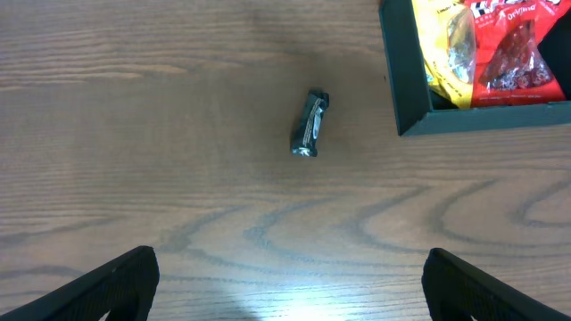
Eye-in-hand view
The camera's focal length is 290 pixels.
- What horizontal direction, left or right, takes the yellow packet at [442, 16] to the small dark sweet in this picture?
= left
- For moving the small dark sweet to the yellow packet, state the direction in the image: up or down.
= up
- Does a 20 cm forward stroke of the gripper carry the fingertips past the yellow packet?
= no
